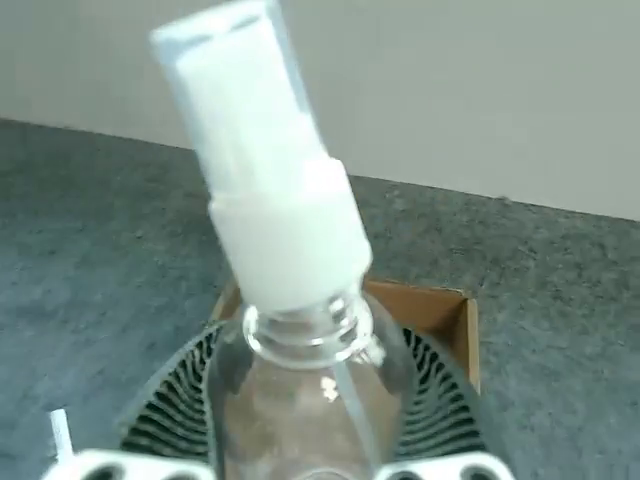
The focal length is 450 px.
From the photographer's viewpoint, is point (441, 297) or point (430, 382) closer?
point (430, 382)

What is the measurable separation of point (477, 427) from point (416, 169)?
33.5 centimetres

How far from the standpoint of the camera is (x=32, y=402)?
0.284 m

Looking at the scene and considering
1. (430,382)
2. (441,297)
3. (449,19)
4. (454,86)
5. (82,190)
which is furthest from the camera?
(82,190)

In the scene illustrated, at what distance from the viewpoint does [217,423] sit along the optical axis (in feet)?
0.286

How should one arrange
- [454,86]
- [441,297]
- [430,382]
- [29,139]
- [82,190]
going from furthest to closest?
[29,139] > [82,190] > [454,86] > [441,297] > [430,382]

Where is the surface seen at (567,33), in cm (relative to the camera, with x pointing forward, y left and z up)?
(28.7, -15.0, 13.1)

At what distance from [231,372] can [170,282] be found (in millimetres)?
272

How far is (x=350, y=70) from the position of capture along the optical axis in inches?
13.94

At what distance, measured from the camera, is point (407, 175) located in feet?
1.333

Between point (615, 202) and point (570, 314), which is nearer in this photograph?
point (570, 314)

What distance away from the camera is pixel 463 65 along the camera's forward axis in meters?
0.323

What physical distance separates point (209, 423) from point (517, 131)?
33.0 cm

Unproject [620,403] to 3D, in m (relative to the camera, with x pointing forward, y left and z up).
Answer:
(0.267, -0.171, -0.097)

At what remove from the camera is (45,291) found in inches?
13.58

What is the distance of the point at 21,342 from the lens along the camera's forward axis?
0.315 meters

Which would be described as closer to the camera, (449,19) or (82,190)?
(449,19)

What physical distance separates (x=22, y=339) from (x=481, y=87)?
373 millimetres

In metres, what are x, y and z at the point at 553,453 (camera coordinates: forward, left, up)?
(0.249, -0.123, -0.118)

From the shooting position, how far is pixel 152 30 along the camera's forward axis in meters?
0.387

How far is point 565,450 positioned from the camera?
0.821 feet

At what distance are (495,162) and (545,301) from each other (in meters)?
0.119

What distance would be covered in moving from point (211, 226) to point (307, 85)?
14.3cm
